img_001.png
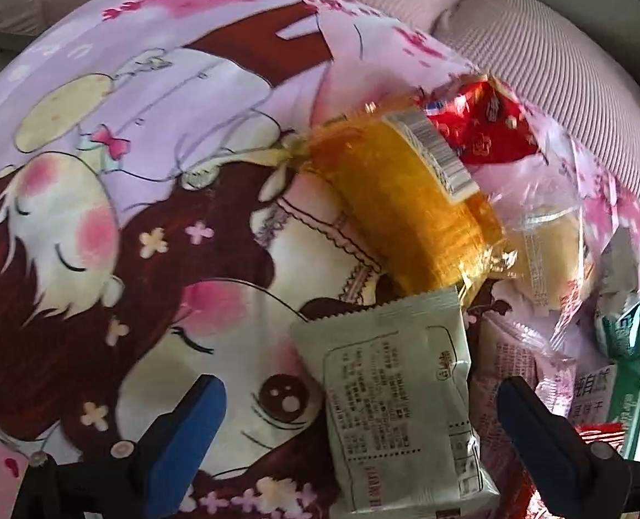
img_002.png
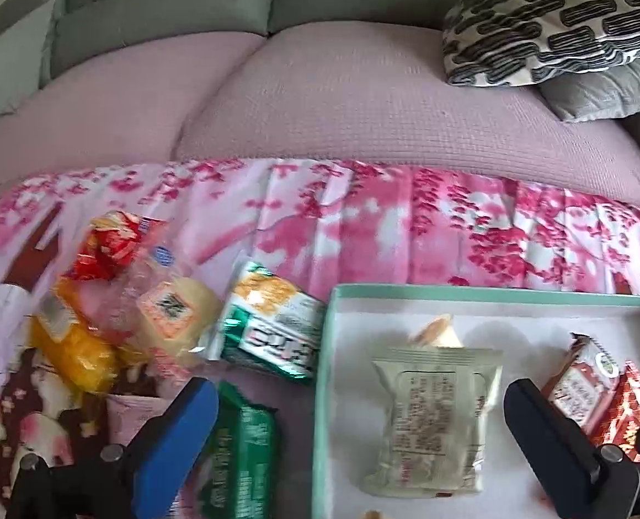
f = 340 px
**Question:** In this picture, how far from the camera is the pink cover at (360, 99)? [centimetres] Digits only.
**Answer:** 37.7

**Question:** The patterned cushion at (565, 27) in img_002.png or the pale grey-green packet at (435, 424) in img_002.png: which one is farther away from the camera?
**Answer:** patterned cushion

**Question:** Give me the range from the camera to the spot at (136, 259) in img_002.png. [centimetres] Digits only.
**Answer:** 19.8

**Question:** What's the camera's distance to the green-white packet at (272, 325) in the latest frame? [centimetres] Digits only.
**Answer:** 18.2

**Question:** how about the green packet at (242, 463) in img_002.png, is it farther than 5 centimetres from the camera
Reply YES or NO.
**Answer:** YES.

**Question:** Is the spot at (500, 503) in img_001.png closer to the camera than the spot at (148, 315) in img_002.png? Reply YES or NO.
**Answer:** YES.

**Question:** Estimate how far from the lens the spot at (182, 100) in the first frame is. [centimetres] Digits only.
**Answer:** 15.4

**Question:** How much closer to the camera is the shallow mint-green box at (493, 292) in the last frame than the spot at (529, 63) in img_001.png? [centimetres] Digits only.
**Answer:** 8.7

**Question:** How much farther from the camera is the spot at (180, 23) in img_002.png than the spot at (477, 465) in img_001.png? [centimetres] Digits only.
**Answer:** 57.6

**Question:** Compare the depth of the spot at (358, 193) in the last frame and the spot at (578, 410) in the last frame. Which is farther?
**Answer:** spot at (358, 193) in the last frame

